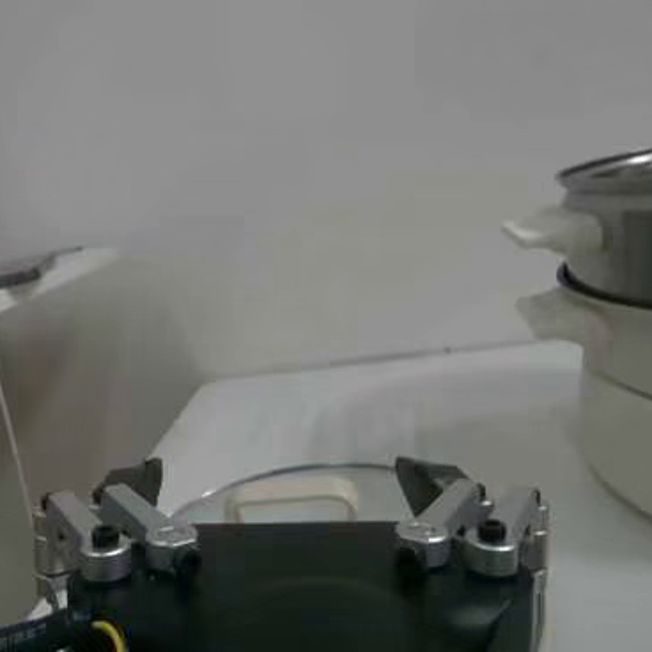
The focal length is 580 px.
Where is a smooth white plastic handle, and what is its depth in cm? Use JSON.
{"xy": [557, 229], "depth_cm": 36.1}
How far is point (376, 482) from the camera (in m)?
0.476
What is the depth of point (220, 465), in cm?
56.1
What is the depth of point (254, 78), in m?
0.699
